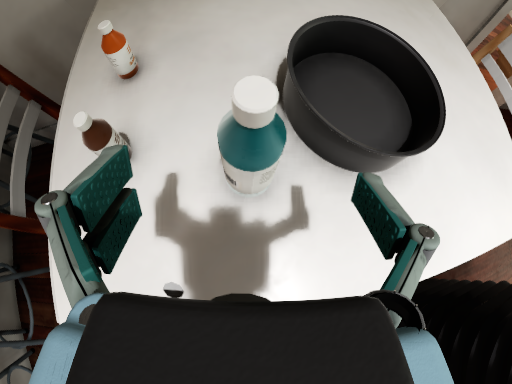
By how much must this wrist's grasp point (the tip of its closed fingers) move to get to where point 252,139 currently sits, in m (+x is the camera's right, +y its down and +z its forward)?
(0.004, -0.029, 0.030)

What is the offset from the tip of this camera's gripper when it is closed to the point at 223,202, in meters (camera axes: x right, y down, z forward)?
(-0.030, 0.016, 0.150)

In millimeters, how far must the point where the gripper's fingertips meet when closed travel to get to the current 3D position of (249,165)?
49

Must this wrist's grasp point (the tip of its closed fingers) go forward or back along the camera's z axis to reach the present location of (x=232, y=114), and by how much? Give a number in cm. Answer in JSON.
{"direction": "forward", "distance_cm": 3.2}

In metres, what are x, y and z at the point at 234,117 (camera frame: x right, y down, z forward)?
(-0.013, -0.045, 0.152)

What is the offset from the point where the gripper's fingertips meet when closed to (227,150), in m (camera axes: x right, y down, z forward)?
(-0.014, -0.025, 0.044)

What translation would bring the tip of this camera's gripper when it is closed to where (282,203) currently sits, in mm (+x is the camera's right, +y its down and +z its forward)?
(36, 17, 153)

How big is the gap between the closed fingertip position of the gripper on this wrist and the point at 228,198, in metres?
0.15

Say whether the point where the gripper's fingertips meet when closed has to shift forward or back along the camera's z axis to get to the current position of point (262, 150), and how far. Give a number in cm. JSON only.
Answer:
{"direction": "forward", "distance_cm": 3.8}

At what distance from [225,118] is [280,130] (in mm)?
40

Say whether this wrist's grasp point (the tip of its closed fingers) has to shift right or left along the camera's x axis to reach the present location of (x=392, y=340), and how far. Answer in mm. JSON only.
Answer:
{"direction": "right", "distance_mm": 19}

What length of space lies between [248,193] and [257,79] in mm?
140

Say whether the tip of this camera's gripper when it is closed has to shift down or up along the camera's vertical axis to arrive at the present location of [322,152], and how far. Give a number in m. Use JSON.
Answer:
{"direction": "up", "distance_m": 0.041}

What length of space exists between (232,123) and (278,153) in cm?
4.0

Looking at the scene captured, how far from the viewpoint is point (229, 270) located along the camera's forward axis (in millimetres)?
265

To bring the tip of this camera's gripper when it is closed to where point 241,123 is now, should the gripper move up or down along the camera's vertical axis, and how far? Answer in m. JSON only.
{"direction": "up", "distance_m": 0.037}

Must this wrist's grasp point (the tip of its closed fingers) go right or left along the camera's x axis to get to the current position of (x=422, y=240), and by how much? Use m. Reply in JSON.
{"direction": "right", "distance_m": 0.070}

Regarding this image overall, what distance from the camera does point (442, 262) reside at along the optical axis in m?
0.28

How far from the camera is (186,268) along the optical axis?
26.3 cm

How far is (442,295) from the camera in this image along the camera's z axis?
0.49 meters
